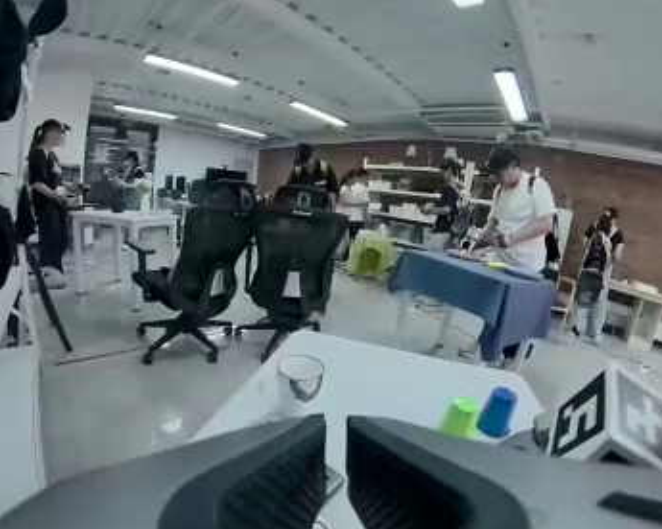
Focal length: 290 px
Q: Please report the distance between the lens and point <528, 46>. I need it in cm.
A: 189.3
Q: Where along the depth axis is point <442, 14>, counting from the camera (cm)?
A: 204.5
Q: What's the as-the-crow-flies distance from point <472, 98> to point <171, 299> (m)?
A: 4.428
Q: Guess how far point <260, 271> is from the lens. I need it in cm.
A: 170.8
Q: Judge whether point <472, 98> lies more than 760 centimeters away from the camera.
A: no
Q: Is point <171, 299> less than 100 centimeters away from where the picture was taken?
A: no
